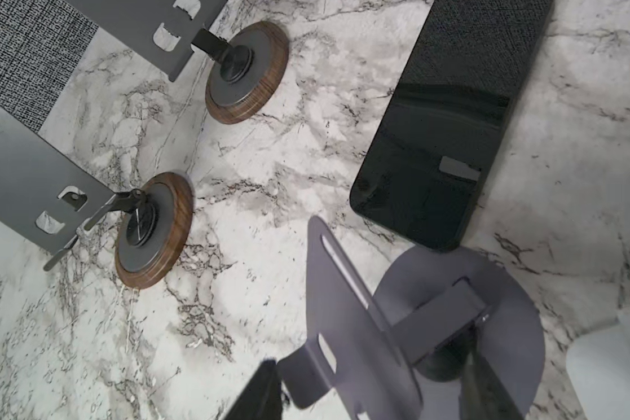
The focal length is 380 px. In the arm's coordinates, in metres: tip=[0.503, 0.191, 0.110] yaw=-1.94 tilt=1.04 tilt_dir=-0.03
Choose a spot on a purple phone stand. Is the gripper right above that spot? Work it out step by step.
Purple phone stand: pixel (358, 370)
Going straight down, the gripper lands at: (374, 380)
Offset right in the picture: about -0.008 m
Offset up in the picture: about 0.002 m
Picture right, in the arm's axes = (cos(yaw), sin(yaw)) = (cos(-1.94), sin(-1.94)) = (-0.361, -0.933)
Picture up, in the arm's axes = (-sin(yaw), cos(yaw)) = (0.933, -0.361)
Move = offset right * picture right + offset up * picture up = -0.008 * (-0.361, -0.933) + 0.002 * (0.933, -0.361) = (0.005, 0.007) m
Goal = tip + move = (0.503, 0.191) + (0.005, 0.007) = (0.508, 0.198) m
Length of the move = sqrt(0.005^2 + 0.007^2) = 0.009 m
Lined up (within 0.02 m)? 0.009 < 0.02, so yes
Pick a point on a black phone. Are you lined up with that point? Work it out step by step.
Black phone: pixel (452, 116)
Going straight down, the gripper lands at: (374, 380)
Offset right in the picture: about 0.016 m
Offset up in the picture: about 0.119 m
Picture right, in the arm's axes = (cos(yaw), sin(yaw)) = (cos(-1.94), sin(-1.94)) = (-0.361, -0.933)
Picture up, in the arm's axes = (-sin(yaw), cos(yaw)) = (0.933, -0.361)
Move = offset right * picture right + offset up * picture up = 0.016 * (-0.361, -0.933) + 0.119 * (0.933, -0.361) = (0.105, -0.058) m
Goal = tip + move = (0.503, 0.191) + (0.105, -0.058) = (0.608, 0.133) m
Length of the move = sqrt(0.105^2 + (-0.058)^2) = 0.120 m
Lined up (within 0.02 m)? 0.120 >= 0.02, so no
